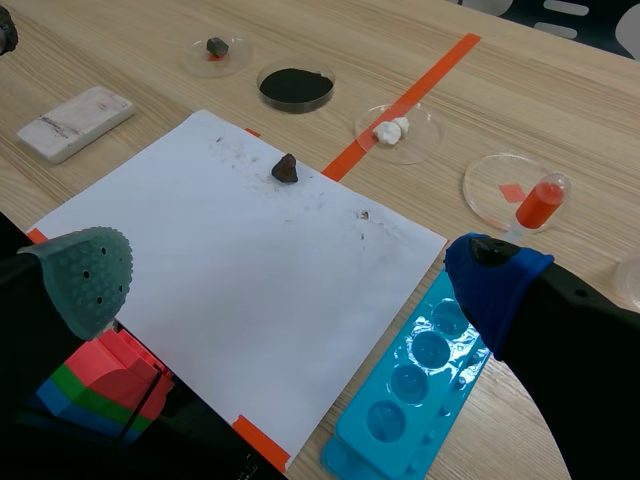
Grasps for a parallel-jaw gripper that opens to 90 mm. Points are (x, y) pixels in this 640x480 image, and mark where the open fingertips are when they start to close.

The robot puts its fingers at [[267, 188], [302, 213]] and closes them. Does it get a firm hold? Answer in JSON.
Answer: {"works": false, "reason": "misses"}

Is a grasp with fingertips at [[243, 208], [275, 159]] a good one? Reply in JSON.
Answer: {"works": false, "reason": "slips"}

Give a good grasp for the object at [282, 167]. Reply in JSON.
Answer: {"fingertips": [[271, 158], [304, 187]]}

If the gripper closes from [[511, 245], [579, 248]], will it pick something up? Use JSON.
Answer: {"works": false, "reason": "misses"}

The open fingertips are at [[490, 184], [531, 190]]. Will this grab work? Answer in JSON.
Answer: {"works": false, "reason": "slips"}

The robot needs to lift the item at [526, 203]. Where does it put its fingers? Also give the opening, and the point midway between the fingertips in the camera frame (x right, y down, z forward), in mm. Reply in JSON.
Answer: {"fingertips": [[510, 197], [562, 226]], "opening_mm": 43, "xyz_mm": [164, -20, 305]}

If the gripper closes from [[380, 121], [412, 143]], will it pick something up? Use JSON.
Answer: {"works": true}

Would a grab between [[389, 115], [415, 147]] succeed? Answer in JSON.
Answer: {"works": true}

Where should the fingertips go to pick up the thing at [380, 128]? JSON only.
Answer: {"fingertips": [[375, 122], [408, 147]]}

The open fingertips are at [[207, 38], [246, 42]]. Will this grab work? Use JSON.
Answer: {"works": false, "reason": "misses"}

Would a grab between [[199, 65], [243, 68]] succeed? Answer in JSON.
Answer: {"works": false, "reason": "misses"}

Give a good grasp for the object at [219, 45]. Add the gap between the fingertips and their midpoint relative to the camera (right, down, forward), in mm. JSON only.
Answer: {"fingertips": [[198, 50], [238, 55]], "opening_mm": 54, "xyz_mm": [-134, -229, 481]}

